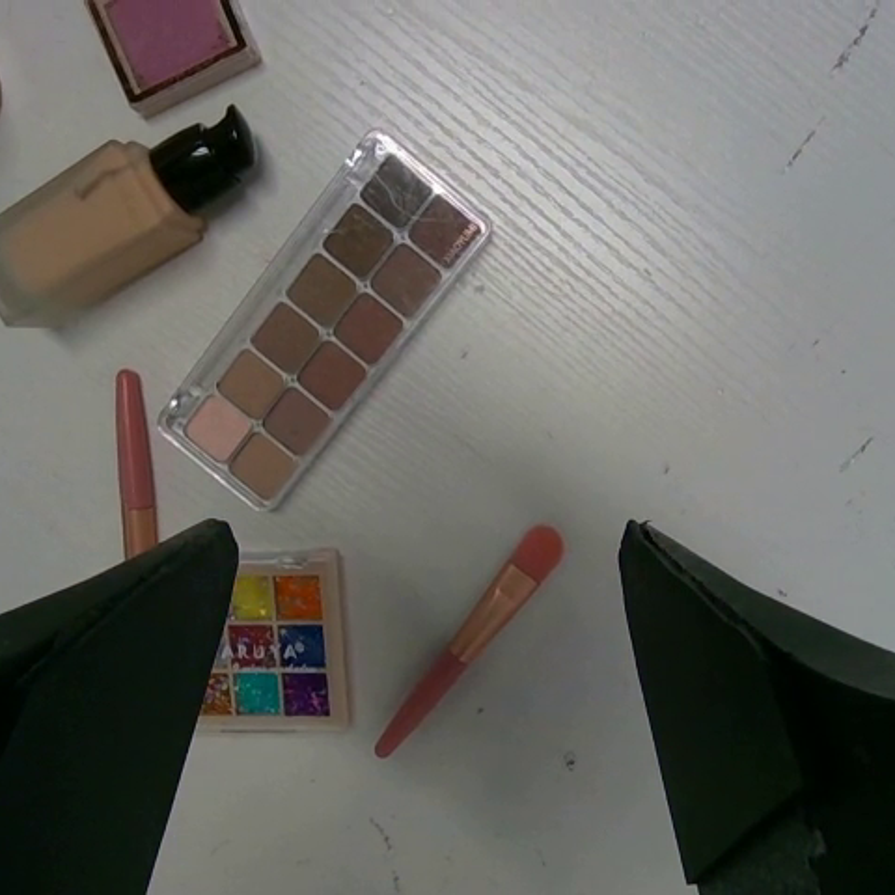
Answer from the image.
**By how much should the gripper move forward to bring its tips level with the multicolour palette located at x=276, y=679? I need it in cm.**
2.8 centimetres

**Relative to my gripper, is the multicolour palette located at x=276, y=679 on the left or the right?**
left

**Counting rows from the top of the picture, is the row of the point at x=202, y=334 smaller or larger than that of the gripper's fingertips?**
smaller

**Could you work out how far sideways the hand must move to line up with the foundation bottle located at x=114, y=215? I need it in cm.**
10.3 centimetres to the left

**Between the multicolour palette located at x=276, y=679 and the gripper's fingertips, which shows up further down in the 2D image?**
the multicolour palette located at x=276, y=679

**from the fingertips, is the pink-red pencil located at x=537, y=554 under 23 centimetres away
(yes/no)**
yes

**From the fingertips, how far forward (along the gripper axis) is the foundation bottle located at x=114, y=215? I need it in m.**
0.122 metres

